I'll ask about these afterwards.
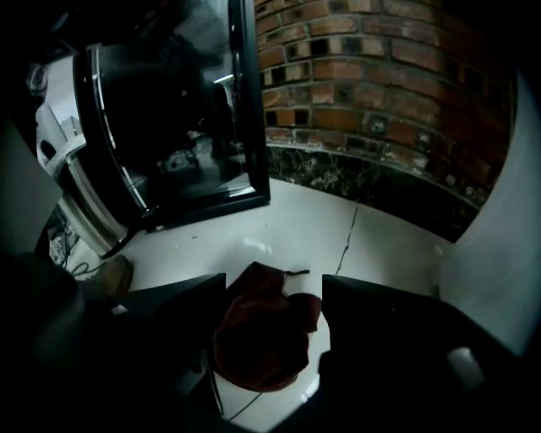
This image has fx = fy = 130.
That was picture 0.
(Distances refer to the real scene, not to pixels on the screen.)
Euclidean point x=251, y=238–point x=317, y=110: 34 centimeters.
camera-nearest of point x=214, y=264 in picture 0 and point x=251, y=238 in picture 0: Point x=214, y=264 in picture 0.
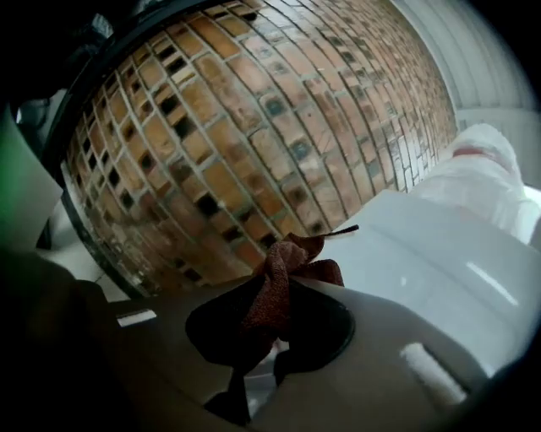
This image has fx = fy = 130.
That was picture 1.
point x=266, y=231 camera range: 30 centimeters.
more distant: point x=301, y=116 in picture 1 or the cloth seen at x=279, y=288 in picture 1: Point x=301, y=116 in picture 1.
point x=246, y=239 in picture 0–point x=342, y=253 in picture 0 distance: 19 centimeters.
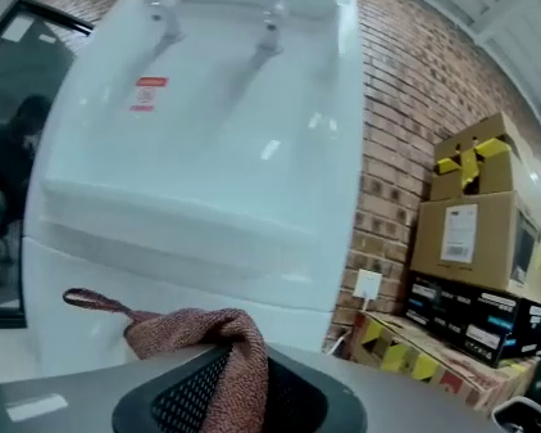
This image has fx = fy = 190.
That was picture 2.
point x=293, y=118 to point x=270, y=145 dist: 4 centimeters.
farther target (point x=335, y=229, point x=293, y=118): Point x=293, y=118.
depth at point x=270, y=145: 17 centimeters.
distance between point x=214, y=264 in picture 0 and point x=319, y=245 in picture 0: 20 centimeters.
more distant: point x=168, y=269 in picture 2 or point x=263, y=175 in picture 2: Point x=263, y=175 in picture 2.
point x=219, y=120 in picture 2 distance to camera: 17 centimeters.
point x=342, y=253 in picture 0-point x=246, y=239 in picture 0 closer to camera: Point x=342, y=253 in picture 0.
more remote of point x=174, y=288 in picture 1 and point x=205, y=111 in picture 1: Point x=174, y=288 in picture 1.
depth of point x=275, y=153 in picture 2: 17 centimeters.
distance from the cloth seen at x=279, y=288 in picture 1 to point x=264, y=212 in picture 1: 20 centimeters.
